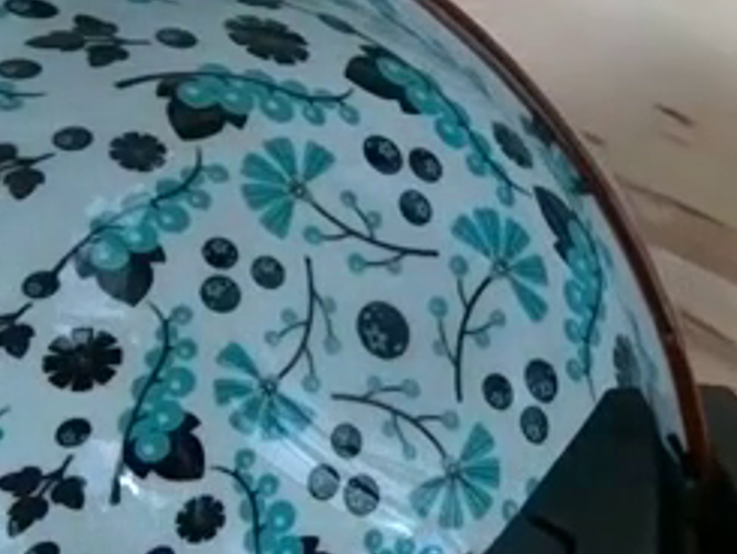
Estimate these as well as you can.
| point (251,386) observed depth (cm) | 15.9 |
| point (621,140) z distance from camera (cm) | 17.0 |
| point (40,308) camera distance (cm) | 15.8 |
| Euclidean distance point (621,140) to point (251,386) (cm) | 7.6 |
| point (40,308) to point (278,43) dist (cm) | 5.7 |
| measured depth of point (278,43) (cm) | 13.2 |
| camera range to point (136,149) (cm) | 15.1 |
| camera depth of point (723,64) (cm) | 15.7 |
